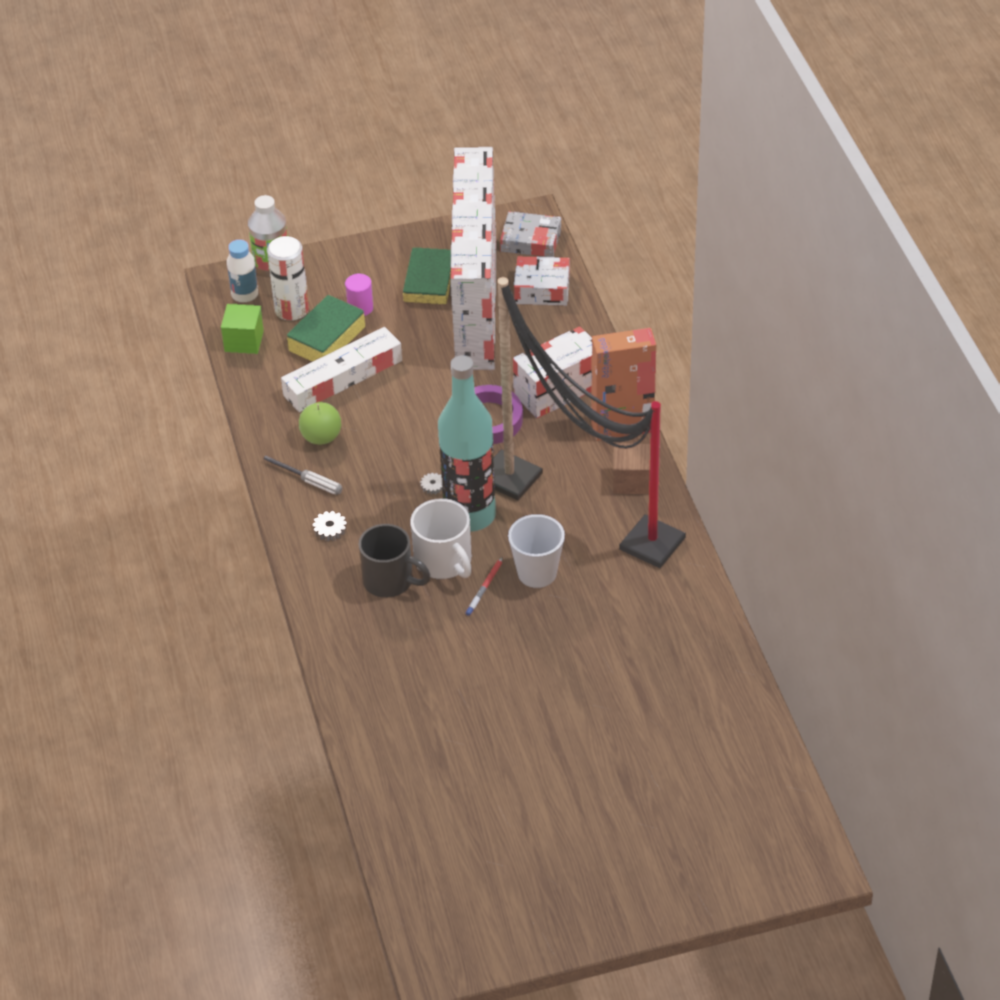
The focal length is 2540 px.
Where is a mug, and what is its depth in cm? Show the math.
Location: (442, 538)
Endpoints: (439, 499), (442, 578)
Apparent size = √((442 − 439)² + (578 − 499)²) = 79 px
Physical size ≈ 11.3 cm
Distance = focal length × physical size / apparent size = 2540 × 11.3 / 79 = 363.3 cm
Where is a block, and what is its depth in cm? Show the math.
Location: (631, 469)
Endpoints: (631, 448), (631, 493)
Apparent size = 493 − 448 = 45 px
Physical size ≈ 6.6 cm
Distance = focal length × physical size / apparent size = 2540 × 6.6 / 45 = 372.5 cm
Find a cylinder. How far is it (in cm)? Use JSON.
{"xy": [360, 292], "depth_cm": 394.6}
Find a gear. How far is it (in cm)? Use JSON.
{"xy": [429, 486], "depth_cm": 371.8}
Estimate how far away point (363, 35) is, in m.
5.911
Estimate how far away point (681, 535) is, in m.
3.630
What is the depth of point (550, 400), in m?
3.809
